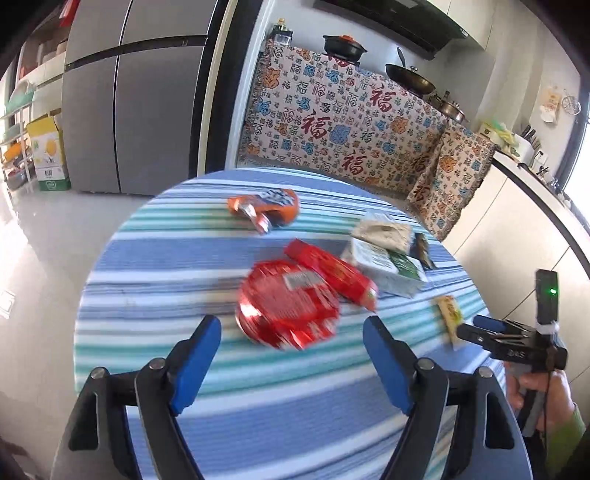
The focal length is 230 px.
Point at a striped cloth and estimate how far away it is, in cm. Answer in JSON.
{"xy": [155, 281], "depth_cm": 20.6}
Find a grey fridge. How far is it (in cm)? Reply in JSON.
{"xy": [129, 111], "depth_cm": 65.0}
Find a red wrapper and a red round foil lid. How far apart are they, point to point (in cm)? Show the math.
Red wrapper: pixel (330, 273), depth: about 25.4 cm
Red round foil lid: pixel (286, 308), depth: about 17.5 cm
Difference across the image: about 5.3 cm
Depth difference = 25.4 - 17.5 = 7.9 cm
Total distance = sqrt(difference across the image^2 + depth difference^2) = sqrt(5.3^2 + 7.9^2) = 9.5 cm
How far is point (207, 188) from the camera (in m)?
0.351
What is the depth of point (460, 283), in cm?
37.3
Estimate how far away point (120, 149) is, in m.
0.765
